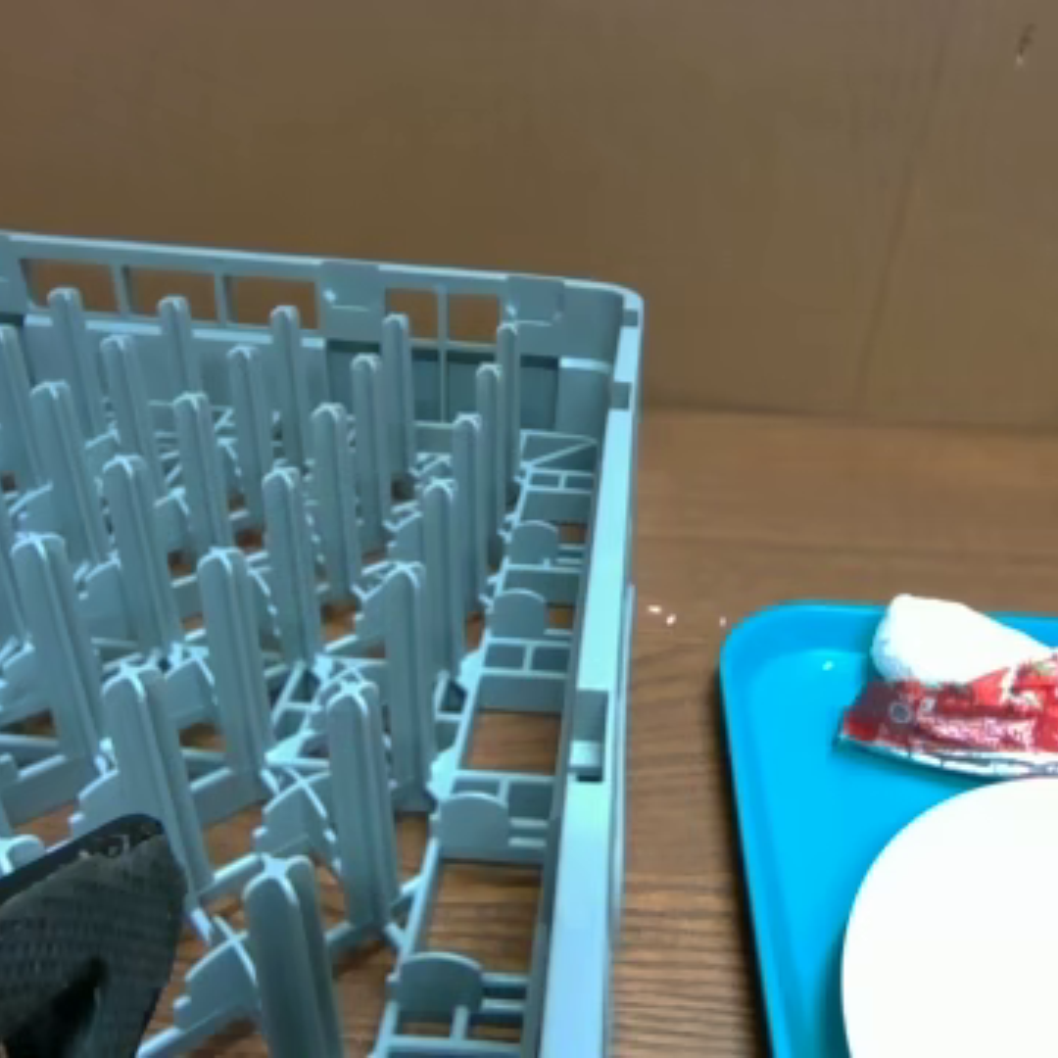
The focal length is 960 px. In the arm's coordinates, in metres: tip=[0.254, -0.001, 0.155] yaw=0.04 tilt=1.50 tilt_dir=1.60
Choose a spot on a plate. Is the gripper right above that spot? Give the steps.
Plate: at (968, 971)
Spot straight below the gripper: below the picture
Error right in the picture ≈ 0.103 m
Error up in the picture ≈ 0.097 m
Picture right, in the arm's axes = (cos(yaw), sin(yaw)) = (cos(0.04), sin(0.04)) = (0.999, 0.040)
Picture up, in the arm's axes = (-sin(yaw), cos(yaw)) = (-0.040, 0.999)
Move = error right × picture right + error up × picture up = 0.103 × (0.999, 0.040) + 0.097 × (-0.040, 0.999) = (0.099, 0.101) m
Goal = tip + move = (0.254, -0.001) + (0.099, 0.101) = (0.353, 0.100) m
Length of the move = √(0.099² + 0.101²) = 0.141 m
Lined up (within 0.02 m)? 0.141 ≥ 0.02, so no
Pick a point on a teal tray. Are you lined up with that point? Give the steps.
Teal tray: at (830, 797)
Spot straight below the gripper: below the picture
Error right in the picture ≈ 0.081 m
Error up in the picture ≈ 0.174 m
Picture right, in the arm's axes = (cos(yaw), sin(yaw)) = (cos(0.04), sin(0.04)) = (0.999, 0.040)
Picture up, in the arm's axes = (-sin(yaw), cos(yaw)) = (-0.040, 0.999)
Move = error right × picture right + error up × picture up = 0.081 × (0.999, 0.040) + 0.174 × (-0.040, 0.999) = (0.074, 0.177) m
Goal = tip + move = (0.254, -0.001) + (0.074, 0.177) = (0.328, 0.176) m
Length of the move = √(0.074² + 0.177²) = 0.192 m
Lined up (within 0.02 m)? 0.192 ≥ 0.02, so no
